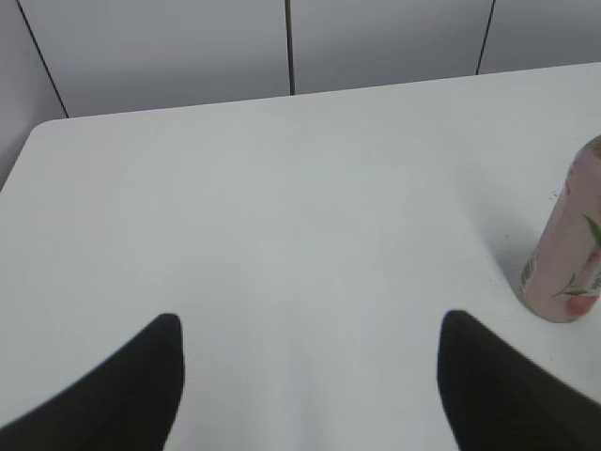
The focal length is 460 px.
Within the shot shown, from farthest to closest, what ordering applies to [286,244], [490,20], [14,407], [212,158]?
[490,20] → [212,158] → [286,244] → [14,407]

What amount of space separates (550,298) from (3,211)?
54.1cm

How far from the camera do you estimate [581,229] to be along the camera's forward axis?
12.62 inches

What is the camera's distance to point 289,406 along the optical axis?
33.7 centimetres

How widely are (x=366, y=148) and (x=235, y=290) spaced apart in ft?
0.80

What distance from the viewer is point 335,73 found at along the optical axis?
70.8 cm

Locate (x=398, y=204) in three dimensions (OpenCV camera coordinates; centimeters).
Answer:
(10.3, -0.6, 48.1)

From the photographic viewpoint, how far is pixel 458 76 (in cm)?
73.1

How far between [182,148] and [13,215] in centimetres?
19.5

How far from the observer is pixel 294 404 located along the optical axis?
13.30 inches

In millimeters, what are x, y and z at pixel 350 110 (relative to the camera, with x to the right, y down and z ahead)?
(67, -133, 614)

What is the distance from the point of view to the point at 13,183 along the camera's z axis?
1.766ft

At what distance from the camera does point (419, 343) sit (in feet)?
1.21

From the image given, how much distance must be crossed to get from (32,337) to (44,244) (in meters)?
0.11

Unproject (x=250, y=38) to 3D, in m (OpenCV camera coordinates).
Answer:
(-0.071, -0.242, 0.656)

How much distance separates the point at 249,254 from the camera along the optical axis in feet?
1.45

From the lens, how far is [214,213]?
0.48m

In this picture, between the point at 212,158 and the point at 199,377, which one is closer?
the point at 199,377

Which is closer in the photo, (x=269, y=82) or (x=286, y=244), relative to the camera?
(x=286, y=244)

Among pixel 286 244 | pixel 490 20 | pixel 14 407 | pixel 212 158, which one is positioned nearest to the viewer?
pixel 14 407

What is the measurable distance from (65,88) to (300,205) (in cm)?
42.6

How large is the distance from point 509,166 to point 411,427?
31.6cm

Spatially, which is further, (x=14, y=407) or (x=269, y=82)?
(x=269, y=82)
